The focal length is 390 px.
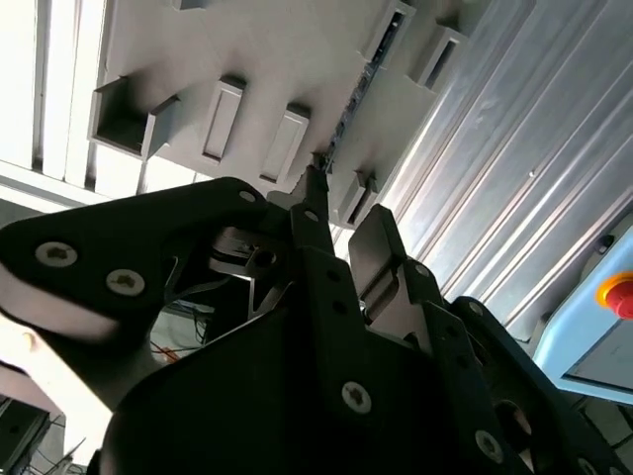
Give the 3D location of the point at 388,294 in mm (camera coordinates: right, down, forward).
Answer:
(23, 19, 125)

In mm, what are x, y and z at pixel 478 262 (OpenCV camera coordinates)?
(144, 25, 346)

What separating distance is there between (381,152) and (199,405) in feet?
0.826

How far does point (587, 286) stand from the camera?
31.3cm

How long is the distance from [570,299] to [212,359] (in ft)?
1.136

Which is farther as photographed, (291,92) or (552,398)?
(291,92)

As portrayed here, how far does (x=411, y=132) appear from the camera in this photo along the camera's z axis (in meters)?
0.279

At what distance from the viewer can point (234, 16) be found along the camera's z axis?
24.0cm

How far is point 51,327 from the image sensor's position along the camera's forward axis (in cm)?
6.7

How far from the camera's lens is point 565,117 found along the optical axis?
0.276m

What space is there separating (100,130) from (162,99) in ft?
0.153

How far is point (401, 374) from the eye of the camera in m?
0.083

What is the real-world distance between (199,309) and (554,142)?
1.086 meters

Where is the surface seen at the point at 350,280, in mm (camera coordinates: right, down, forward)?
(9, 11, 95)

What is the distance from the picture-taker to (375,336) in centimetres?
9.0

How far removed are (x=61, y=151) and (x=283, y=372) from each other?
306 mm

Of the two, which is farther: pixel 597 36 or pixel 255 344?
pixel 597 36

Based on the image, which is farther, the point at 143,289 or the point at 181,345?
the point at 181,345

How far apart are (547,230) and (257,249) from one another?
30.4 cm

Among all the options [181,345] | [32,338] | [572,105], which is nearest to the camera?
[32,338]

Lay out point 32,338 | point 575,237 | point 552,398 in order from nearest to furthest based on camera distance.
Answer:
point 32,338 → point 552,398 → point 575,237

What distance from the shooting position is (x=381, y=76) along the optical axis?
0.258 meters

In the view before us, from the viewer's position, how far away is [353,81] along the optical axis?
0.852 ft
